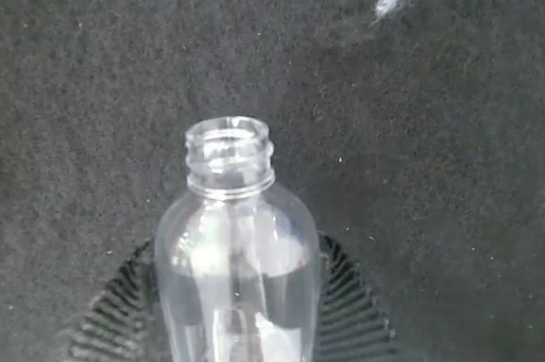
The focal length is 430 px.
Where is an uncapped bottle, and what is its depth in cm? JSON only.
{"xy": [237, 294], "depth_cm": 10.5}
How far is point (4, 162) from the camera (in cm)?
15.0
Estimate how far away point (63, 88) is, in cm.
14.6
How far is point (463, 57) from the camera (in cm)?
14.3
